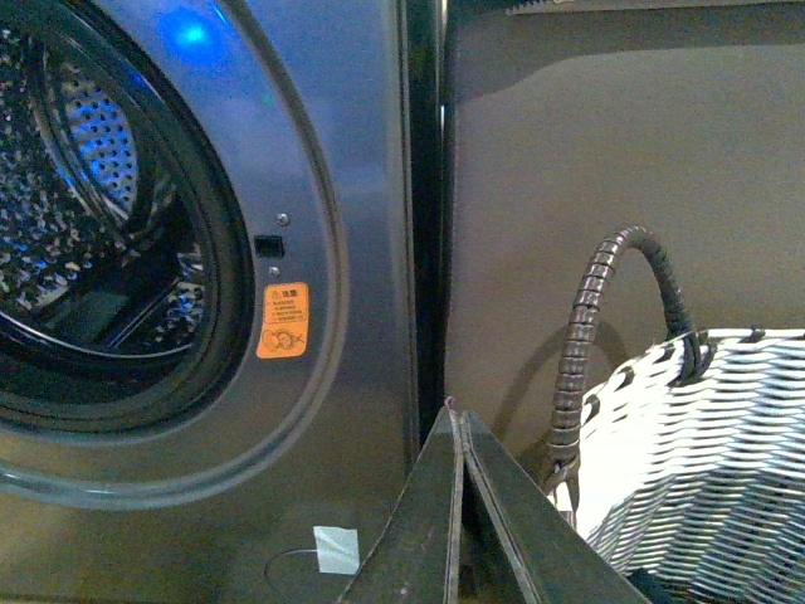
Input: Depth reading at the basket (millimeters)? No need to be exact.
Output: 368
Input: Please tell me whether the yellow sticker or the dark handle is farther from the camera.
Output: yellow sticker
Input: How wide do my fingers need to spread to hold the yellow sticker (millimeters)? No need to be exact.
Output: 33
